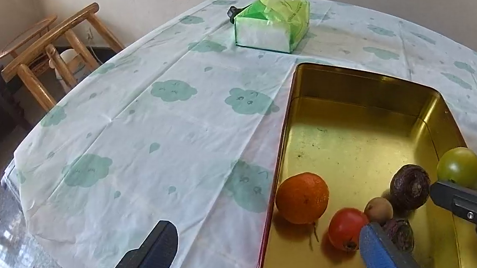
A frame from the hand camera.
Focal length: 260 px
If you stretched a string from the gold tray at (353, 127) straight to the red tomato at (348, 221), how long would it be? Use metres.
0.129 metres
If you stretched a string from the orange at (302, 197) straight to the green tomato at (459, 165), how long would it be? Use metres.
0.112 metres
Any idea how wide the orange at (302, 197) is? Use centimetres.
3.8 centimetres
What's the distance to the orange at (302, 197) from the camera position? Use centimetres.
16.9 centimetres
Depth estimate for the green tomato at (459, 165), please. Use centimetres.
13.5 centimetres
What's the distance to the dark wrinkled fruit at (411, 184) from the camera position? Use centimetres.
19.0 centimetres
